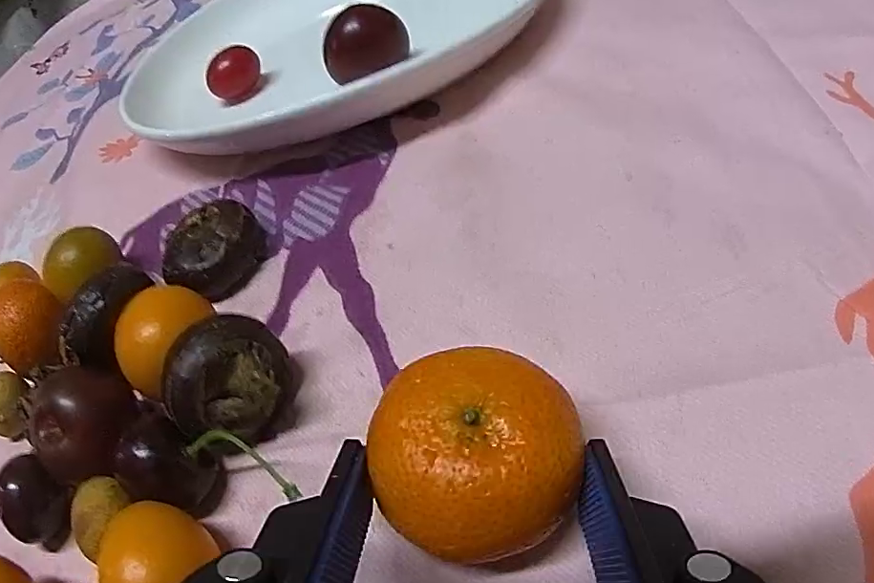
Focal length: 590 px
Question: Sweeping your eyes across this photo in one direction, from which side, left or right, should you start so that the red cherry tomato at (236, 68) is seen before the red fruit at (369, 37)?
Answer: left

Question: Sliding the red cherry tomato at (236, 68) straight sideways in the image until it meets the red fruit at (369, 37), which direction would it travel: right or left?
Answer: right

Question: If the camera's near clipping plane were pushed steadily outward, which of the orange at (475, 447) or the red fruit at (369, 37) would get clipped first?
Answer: the orange

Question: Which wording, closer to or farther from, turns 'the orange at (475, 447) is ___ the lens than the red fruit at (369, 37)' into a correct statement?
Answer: closer to

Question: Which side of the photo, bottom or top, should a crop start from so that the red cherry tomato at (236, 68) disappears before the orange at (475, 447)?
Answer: top

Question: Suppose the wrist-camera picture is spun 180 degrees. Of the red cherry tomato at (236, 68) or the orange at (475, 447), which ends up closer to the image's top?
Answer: the orange

